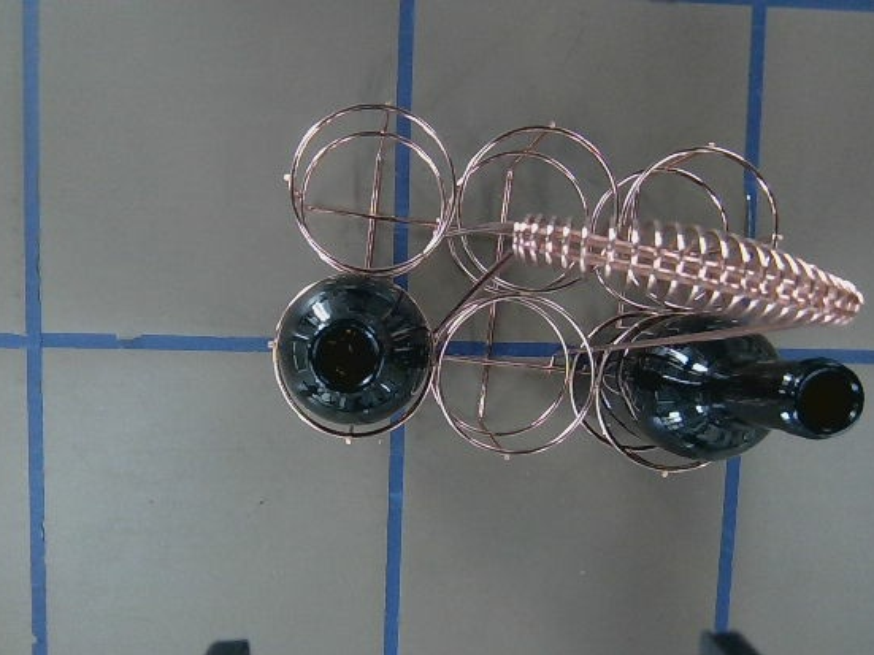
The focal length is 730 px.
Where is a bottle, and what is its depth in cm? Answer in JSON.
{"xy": [354, 340], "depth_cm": 24.5}
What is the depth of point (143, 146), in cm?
48.2
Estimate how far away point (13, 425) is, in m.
0.496
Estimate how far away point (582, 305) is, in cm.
50.6
